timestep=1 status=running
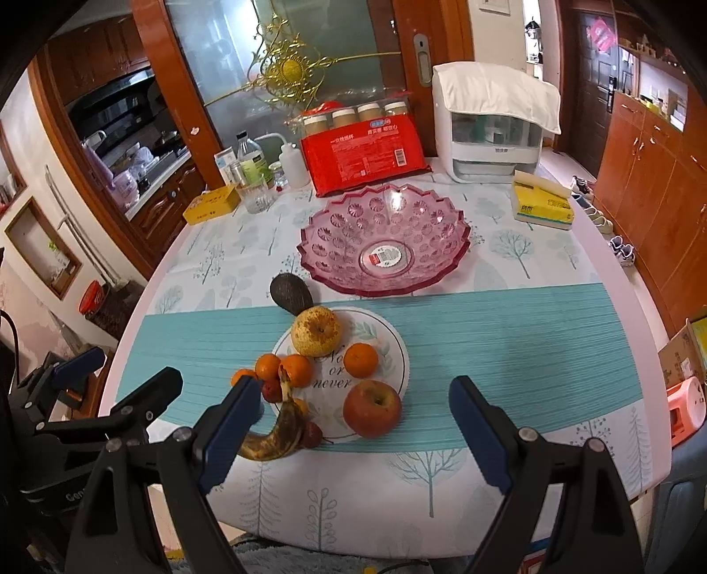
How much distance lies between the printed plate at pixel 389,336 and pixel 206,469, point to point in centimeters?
About 33.4 centimetres apart.
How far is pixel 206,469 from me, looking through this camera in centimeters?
Pixel 206,469 sits about 6.3 centimetres away.
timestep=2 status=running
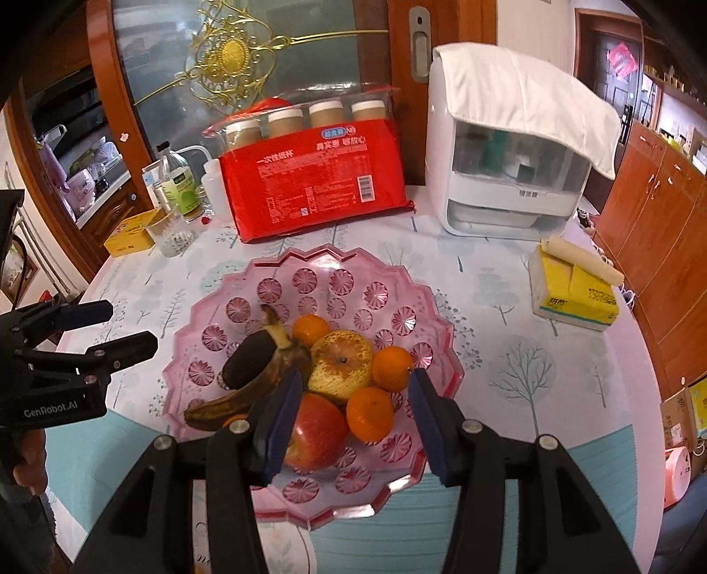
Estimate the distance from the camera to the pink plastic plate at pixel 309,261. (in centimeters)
The depth is 30.5 centimetres.
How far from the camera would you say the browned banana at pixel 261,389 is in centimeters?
21.3 centimetres, roughly.
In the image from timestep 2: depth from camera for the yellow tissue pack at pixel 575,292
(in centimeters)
25.5 centimetres or so.
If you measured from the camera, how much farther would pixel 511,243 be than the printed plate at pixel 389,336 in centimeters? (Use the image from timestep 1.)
Estimated 6.0 centimetres.
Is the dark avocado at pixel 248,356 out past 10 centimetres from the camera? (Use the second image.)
Yes.
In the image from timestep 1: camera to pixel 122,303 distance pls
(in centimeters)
I'd say 120.8 centimetres.
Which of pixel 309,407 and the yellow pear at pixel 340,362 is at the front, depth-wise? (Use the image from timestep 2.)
That would be pixel 309,407.
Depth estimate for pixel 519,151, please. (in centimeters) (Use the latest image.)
It's roughly 27.3 centimetres from the lens.
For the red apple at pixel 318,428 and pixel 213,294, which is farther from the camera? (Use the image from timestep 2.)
Farther: pixel 213,294
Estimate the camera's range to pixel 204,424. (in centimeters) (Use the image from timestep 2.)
Roughly 19.1 centimetres from the viewpoint.
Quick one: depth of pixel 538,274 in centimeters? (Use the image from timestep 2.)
Maybe 30.5 centimetres.
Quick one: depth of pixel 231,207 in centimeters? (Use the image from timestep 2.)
Depth: 38.7 centimetres.
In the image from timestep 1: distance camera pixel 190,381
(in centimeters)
Somewhere near 39.3 centimetres.
